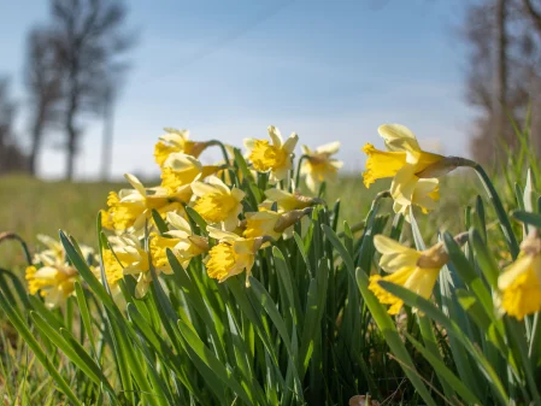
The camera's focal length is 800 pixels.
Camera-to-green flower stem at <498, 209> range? Approximately 47.9 cm
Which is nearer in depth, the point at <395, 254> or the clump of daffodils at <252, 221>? The point at <395, 254>
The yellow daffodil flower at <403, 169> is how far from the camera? Approximately 49.0 cm
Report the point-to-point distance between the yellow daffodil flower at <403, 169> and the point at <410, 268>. Approximately 6.4 cm
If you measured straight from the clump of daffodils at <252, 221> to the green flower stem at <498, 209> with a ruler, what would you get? Approximately 15.6 cm
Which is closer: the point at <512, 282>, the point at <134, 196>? The point at <512, 282>
